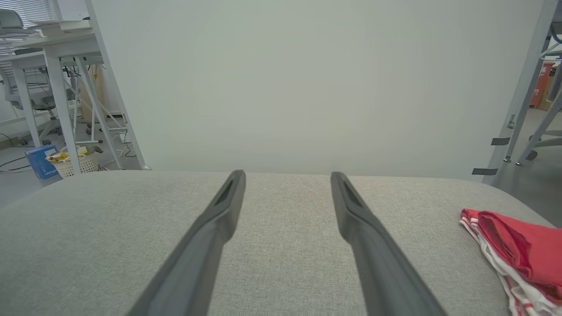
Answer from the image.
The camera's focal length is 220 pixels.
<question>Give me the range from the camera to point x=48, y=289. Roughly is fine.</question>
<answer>246 mm</answer>
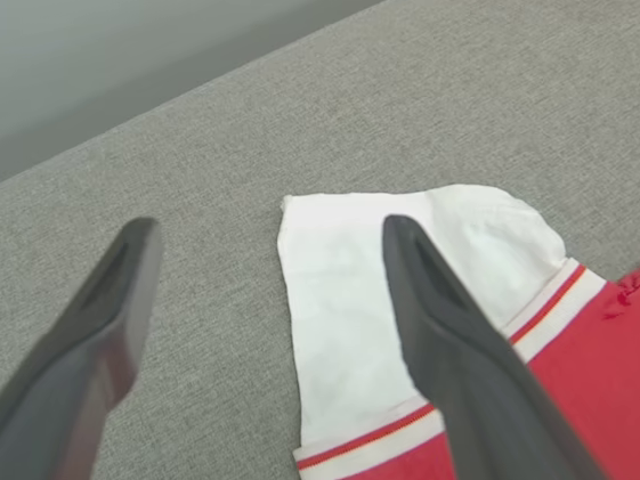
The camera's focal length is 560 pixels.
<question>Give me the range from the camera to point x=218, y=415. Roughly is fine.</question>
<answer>249 mm</answer>
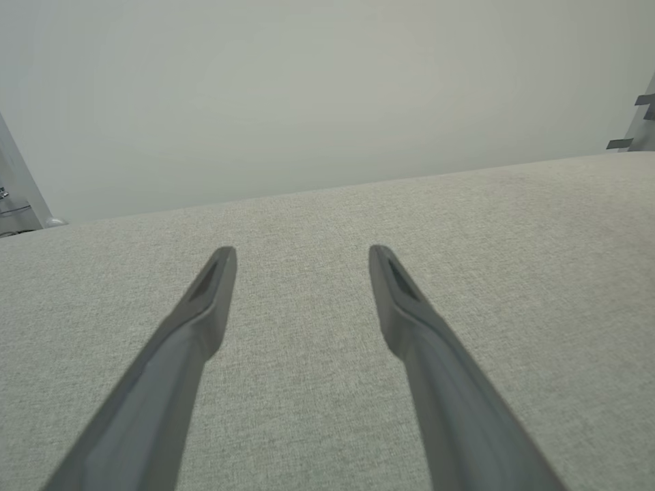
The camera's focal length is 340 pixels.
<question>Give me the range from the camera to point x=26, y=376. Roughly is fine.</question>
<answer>186 mm</answer>
